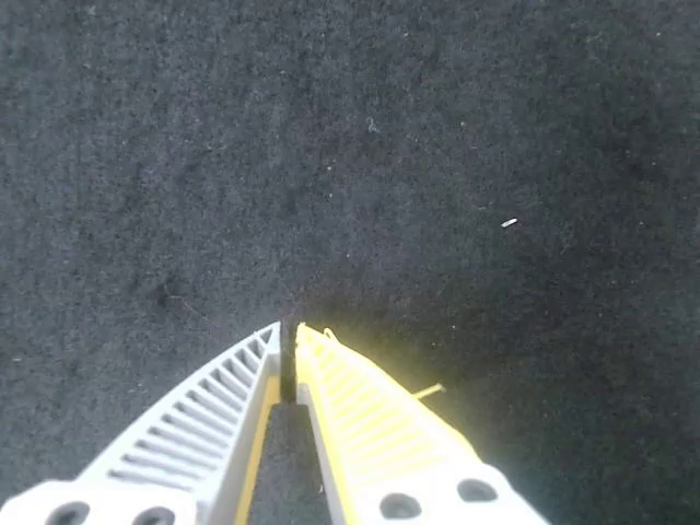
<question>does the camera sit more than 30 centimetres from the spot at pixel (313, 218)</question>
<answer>no</answer>
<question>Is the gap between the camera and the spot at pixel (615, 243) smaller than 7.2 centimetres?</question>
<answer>no</answer>
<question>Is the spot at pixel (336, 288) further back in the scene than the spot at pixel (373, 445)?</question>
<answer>yes</answer>
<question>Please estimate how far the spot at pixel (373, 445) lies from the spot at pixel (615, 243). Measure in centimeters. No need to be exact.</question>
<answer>10</answer>
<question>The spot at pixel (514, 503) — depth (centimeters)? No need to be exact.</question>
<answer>7</answer>
